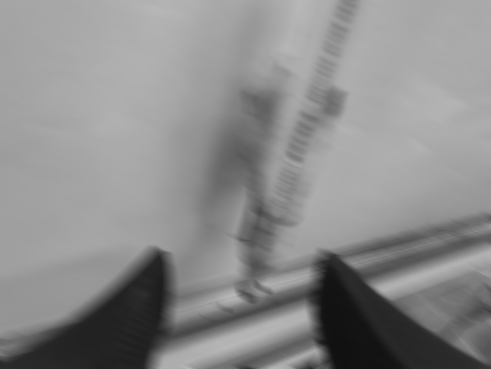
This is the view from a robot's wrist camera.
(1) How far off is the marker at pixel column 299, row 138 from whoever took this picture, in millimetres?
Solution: Around 99 mm.
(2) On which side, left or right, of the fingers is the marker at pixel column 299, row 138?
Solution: Right.
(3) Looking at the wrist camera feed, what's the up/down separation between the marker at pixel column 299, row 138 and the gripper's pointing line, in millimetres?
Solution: 44 mm up.
